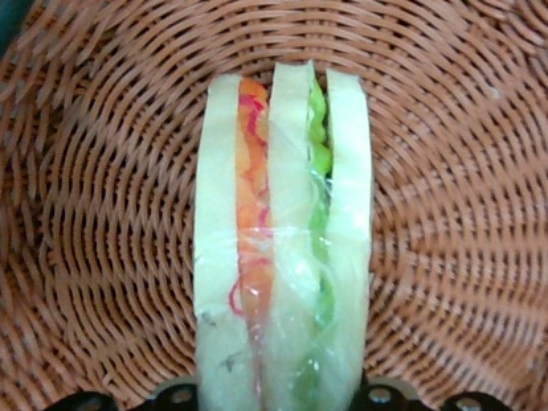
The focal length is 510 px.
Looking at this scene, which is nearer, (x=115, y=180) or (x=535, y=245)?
(x=535, y=245)

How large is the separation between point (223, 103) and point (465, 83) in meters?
0.090

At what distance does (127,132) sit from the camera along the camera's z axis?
20.6 cm

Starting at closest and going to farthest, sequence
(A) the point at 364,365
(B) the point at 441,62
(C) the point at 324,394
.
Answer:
(C) the point at 324,394 < (B) the point at 441,62 < (A) the point at 364,365

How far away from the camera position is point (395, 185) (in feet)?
0.633

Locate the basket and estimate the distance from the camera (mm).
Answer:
[542, 198], 185 mm

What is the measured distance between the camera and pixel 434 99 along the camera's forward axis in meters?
0.186

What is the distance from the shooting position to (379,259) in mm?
198

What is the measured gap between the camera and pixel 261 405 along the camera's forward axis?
0.118m

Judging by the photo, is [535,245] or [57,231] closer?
[535,245]

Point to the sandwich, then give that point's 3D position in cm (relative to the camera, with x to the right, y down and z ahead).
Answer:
(279, 304), at (0.2, 2.4, 12.7)

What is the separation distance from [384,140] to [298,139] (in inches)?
2.08

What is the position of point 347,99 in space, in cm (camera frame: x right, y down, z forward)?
(2.4, -3.4, 16.3)

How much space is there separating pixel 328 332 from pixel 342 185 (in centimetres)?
4.0

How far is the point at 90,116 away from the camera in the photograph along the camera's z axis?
20.8cm

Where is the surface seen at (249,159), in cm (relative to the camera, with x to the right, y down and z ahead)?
(-0.7, -1.3, 14.5)

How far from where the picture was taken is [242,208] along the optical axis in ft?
0.455

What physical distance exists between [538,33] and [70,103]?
178 mm

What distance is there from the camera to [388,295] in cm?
20.0
